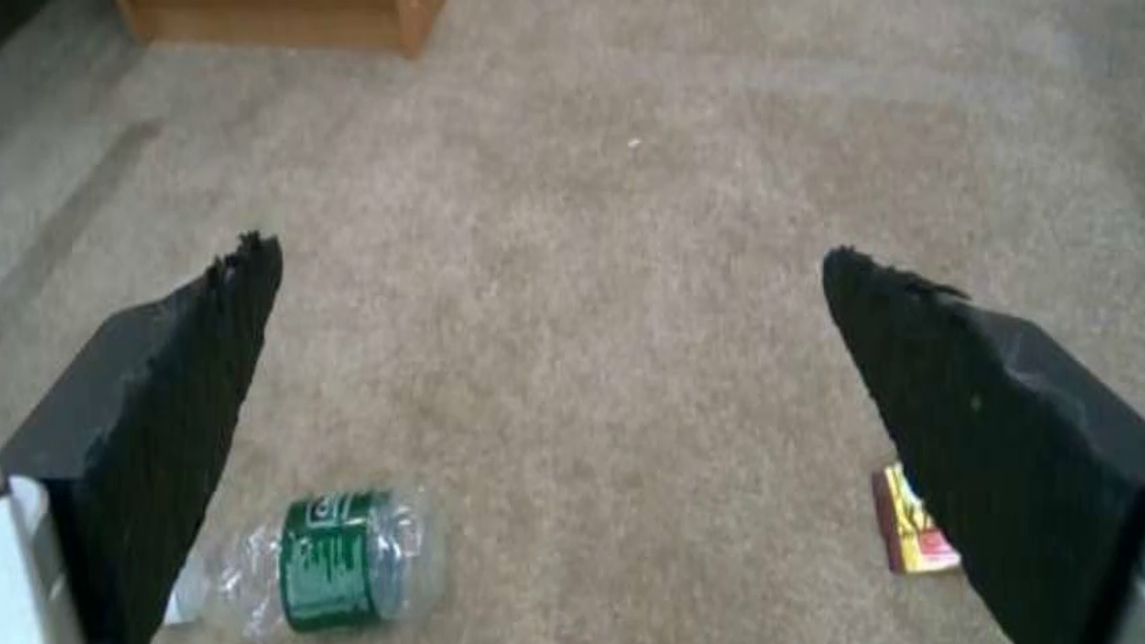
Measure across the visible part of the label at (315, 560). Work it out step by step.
Physical size ≈ 5.1 cm
Edge pixels: (279, 559), (368, 563)
Size in the image = √((368 − 279)² + (563 − 559)²) = 89 px
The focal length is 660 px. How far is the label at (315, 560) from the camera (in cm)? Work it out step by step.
Depth = focal length × physical size ÷ size in the image = 660 × 5.1 ÷ 89 = 37.8 cm
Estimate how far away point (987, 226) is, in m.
0.52
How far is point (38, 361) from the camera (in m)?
0.55
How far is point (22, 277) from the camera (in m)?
0.61
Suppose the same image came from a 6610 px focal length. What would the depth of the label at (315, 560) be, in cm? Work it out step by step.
Depth = focal length × physical size ÷ size in the image = 6610 × 5.1 ÷ 89 = 378.8 cm
